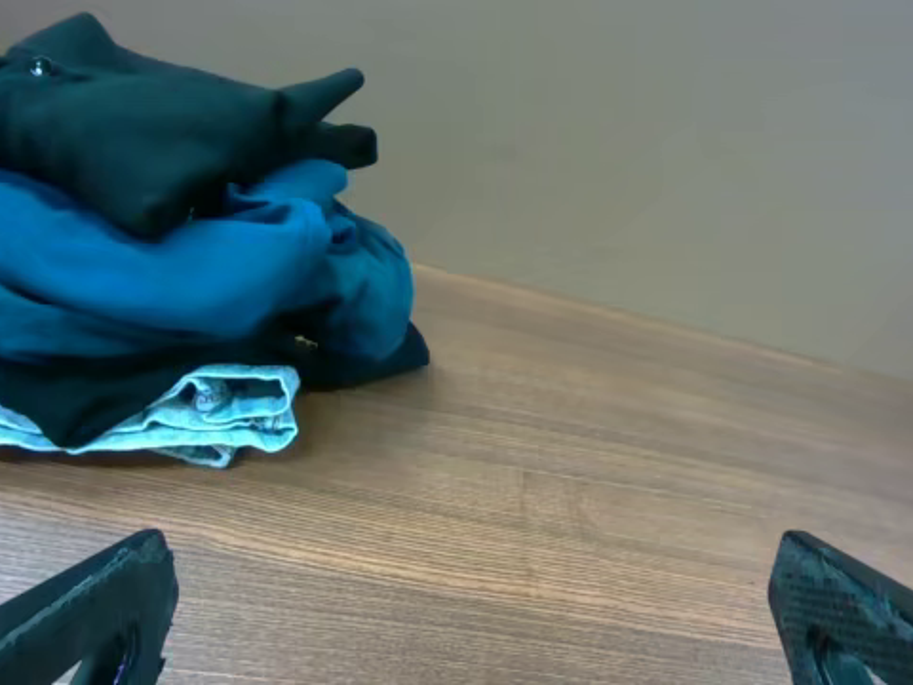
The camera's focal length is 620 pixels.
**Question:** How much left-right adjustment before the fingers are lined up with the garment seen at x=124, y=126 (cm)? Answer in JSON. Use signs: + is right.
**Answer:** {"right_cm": -15.9}

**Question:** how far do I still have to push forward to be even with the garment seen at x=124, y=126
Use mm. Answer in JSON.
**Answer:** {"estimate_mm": 219}

